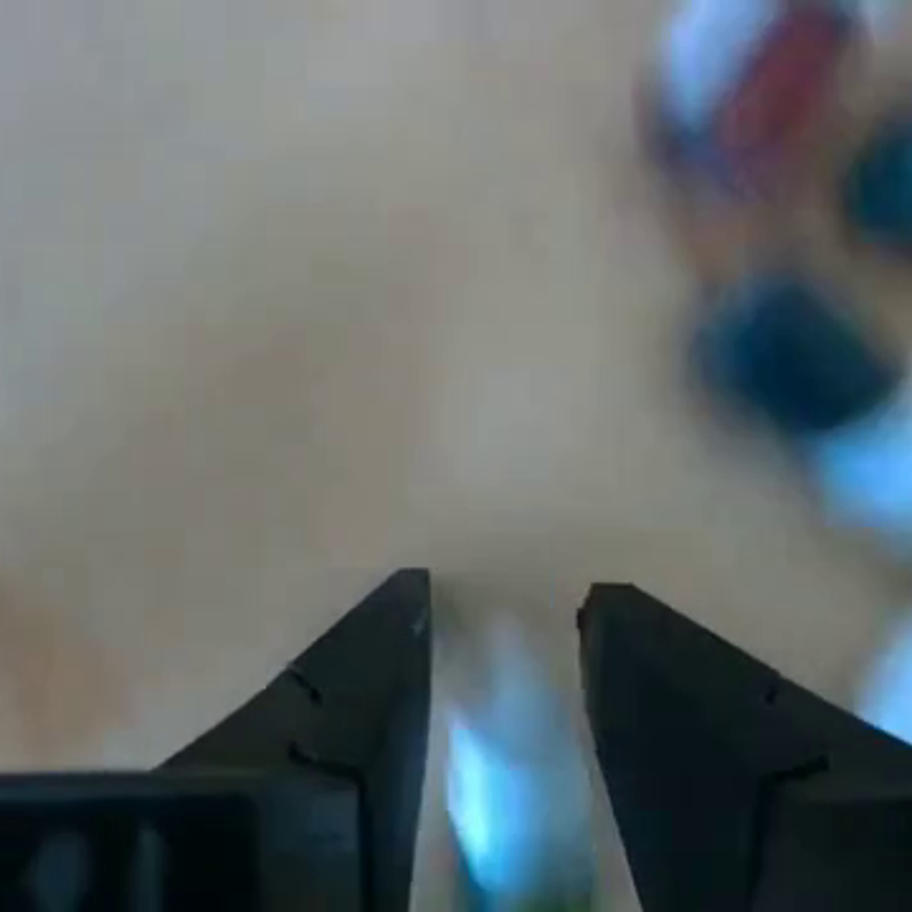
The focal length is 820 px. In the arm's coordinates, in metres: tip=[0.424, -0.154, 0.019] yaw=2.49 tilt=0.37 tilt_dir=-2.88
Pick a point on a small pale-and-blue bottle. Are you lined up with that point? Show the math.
Small pale-and-blue bottle: pixel (490, 735)
Going straight down, the gripper lands at: (500, 600)
Error right in the picture: about -0.002 m
Error up in the picture: about -0.018 m
Picture right, in the arm's axes = (cos(yaw), sin(yaw)) = (cos(2.49), sin(2.49)) = (-0.795, 0.606)
Picture up, in the arm's axes = (-sin(yaw), cos(yaw)) = (-0.606, -0.795)
Move = error right * picture right + error up * picture up = -0.002 * (-0.795, 0.606) + (-0.018) * (-0.606, -0.795) = (0.012, 0.013) m
Goal = tip + move = (0.424, -0.154) + (0.012, 0.013) = (0.436, -0.141) m
Distance to move = sqrt(0.012^2 + 0.013^2) = 0.018 m
Lined up (within 0.02 m)? 0.018 < 0.02, so yes
